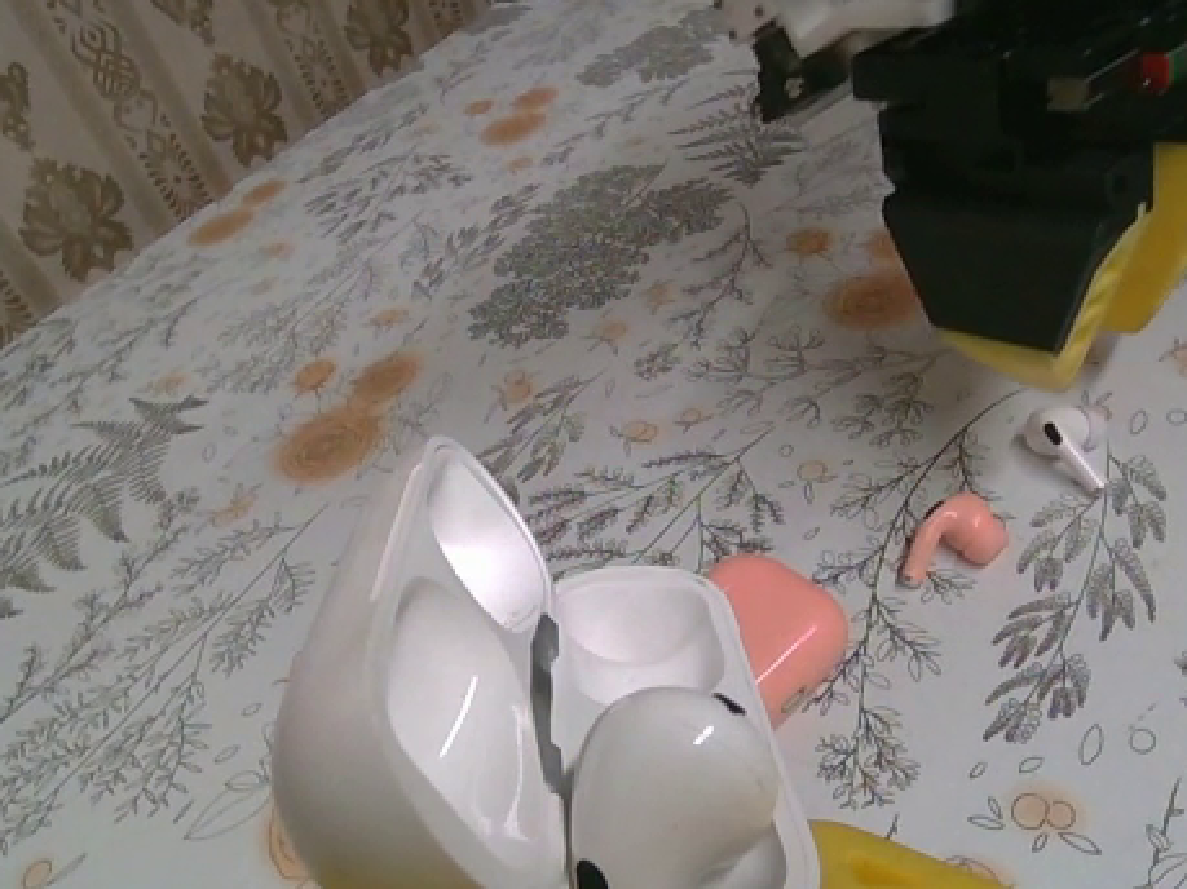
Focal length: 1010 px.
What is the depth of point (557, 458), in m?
0.359
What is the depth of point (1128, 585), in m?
0.264
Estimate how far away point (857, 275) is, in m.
0.400
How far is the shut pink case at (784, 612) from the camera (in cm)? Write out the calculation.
Real size ≈ 3.9 cm
Opposite edges: (760, 555), (816, 686)
Size in pixels = √((816 − 760)² + (686 − 555)²) = 142 px
Depth = focal length × real size / size in pixels = 1010 × 3.9 / 142 = 27.7 cm
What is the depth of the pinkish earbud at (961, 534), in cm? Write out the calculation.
Real size ≈ 3.0 cm
Opposite edges: (900, 565), (998, 516)
Size in pixels = √((998 − 900)² + (565 − 516)²) = 110 px
Depth = focal length × real size / size in pixels = 1010 × 3.0 / 110 = 27.5 cm
